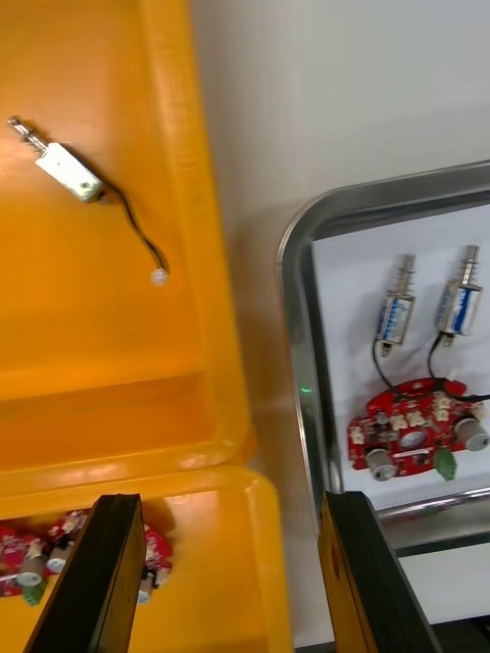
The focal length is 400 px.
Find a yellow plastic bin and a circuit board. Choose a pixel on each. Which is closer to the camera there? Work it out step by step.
Yellow plastic bin: pixel (227, 576), depth: about 31.9 cm
Circuit board: pixel (412, 434), depth: about 27.3 cm
Depths: 27.3 < 31.9
Closer: circuit board
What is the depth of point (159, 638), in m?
0.340
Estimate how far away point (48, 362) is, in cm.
24.7
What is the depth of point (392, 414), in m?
0.258
